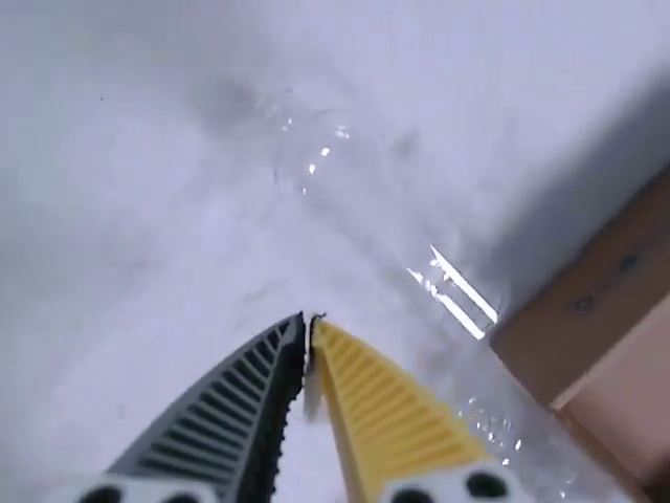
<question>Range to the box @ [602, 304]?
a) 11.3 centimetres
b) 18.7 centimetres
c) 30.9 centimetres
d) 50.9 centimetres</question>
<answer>b) 18.7 centimetres</answer>
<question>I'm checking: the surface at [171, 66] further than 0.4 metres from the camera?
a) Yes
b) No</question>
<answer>b) No</answer>
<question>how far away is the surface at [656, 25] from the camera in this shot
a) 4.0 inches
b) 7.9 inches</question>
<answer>b) 7.9 inches</answer>
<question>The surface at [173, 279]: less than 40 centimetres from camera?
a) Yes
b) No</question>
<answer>a) Yes</answer>
